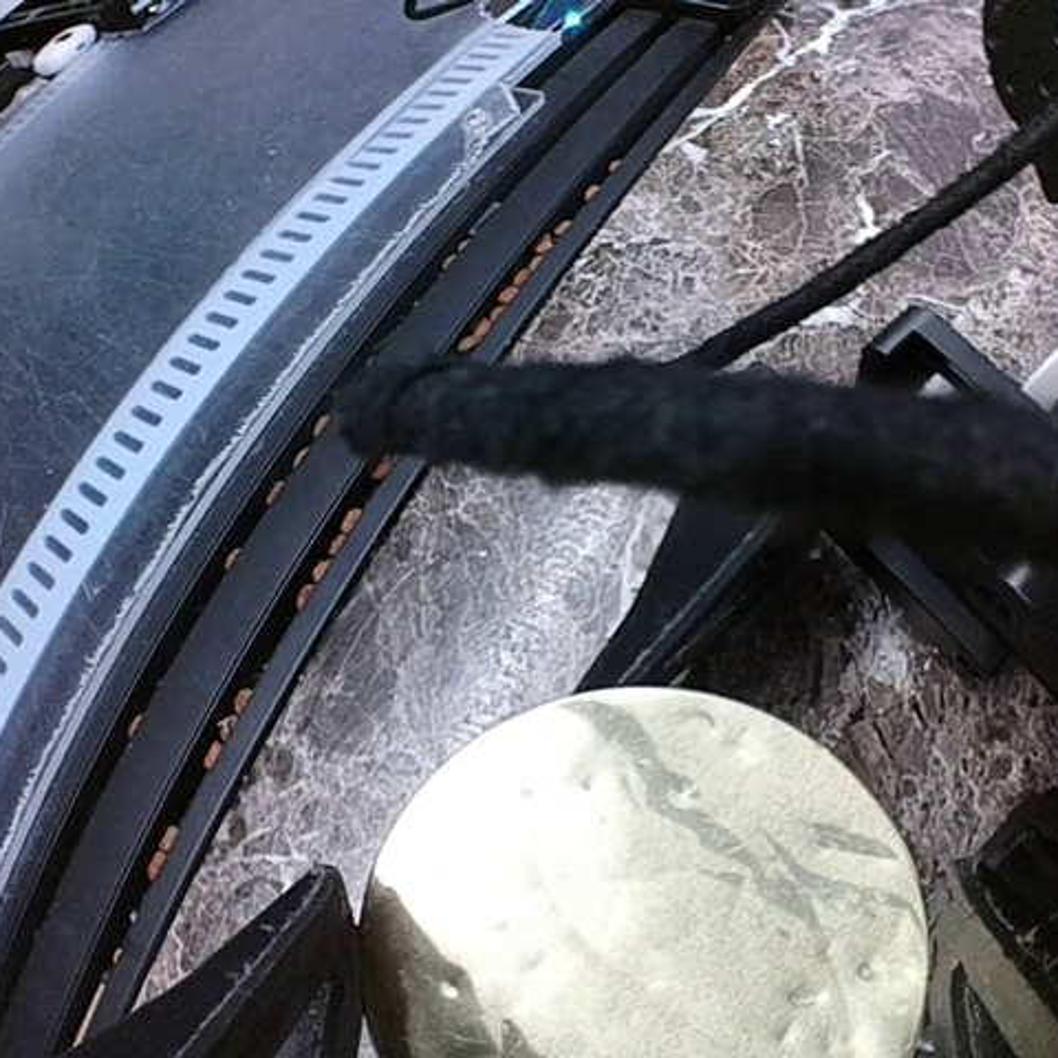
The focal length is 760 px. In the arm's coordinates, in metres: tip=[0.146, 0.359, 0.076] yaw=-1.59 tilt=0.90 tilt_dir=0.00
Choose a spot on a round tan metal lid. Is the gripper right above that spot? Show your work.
Round tan metal lid: pixel (644, 871)
Spot straight below the gripper: (642, 913)
Offset right in the image: about 0.001 m
Offset up in the image: about 0.005 m
Image right, in the arm's axes = (cos(yaw), sin(yaw)) = (cos(-1.59), sin(-1.59)) = (-0.019, -1.000)
Image up, in the arm's axes = (-sin(yaw), cos(yaw)) = (1.000, -0.019)
Move = offset right * image right + offset up * image up = 0.001 * (-0.019, -1.000) + 0.005 * (1.000, -0.019) = (0.005, -0.001) m
New position = tip + move = (0.146, 0.359) + (0.005, -0.001) = (0.151, 0.358) m
Length of the move = sqrt(0.005^2 + (-0.001)^2) = 0.005 m
Lined up (within 0.02 m)? 0.005 < 0.02, so yes
